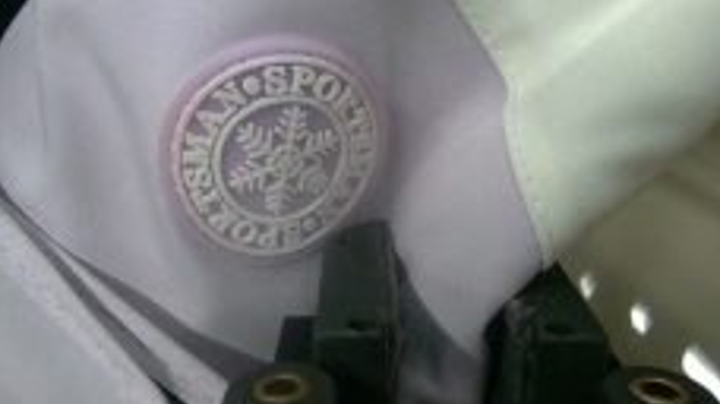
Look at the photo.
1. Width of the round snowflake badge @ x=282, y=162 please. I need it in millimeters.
27 mm
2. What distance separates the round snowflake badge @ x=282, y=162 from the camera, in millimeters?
86 mm
